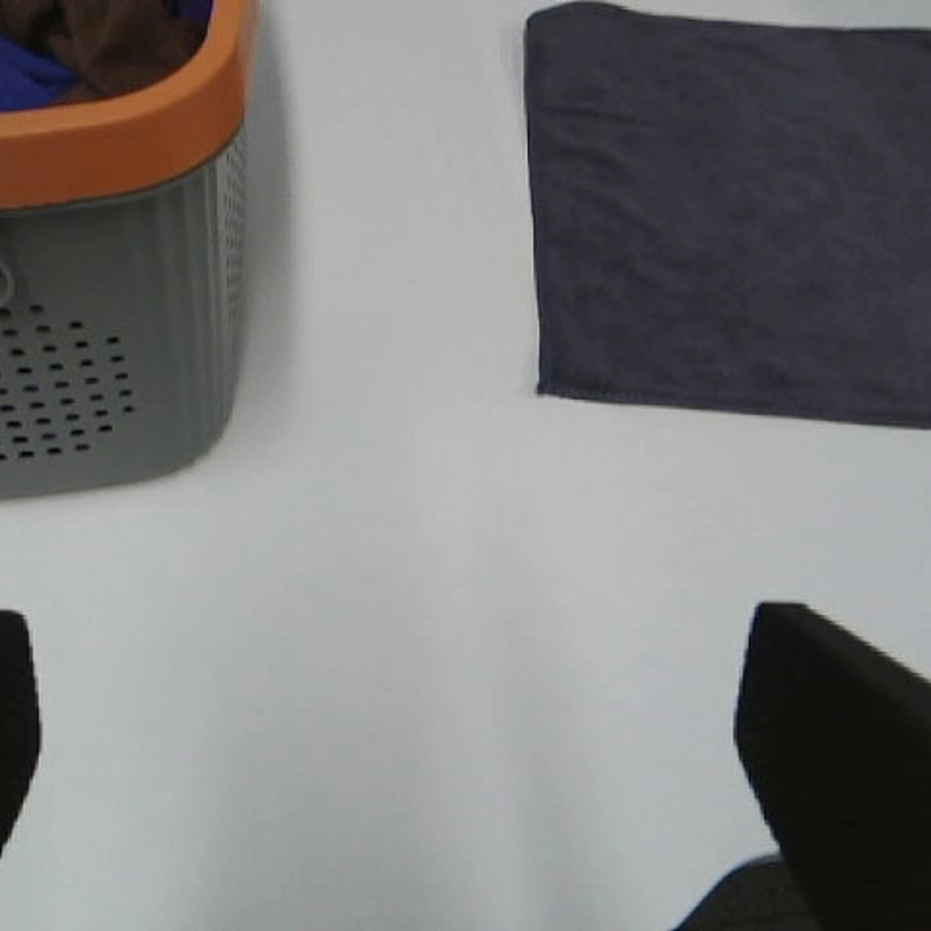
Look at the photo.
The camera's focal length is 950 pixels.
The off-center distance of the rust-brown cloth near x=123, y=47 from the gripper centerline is 117 millimetres left.
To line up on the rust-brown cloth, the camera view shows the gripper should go up.
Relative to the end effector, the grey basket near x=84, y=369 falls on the left.
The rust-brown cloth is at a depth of 445 millimetres.
